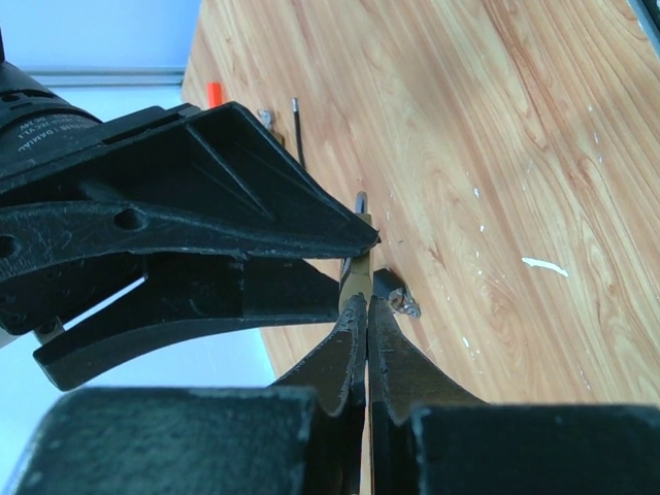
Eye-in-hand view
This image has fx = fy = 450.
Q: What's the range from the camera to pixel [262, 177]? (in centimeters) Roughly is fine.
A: 17
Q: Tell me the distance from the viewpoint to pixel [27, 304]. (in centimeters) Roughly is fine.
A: 16
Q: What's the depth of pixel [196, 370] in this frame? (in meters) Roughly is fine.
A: 0.75
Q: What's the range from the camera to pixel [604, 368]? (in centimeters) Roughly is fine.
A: 26
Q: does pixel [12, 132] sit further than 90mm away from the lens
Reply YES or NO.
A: YES
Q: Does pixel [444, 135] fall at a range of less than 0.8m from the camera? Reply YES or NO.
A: YES
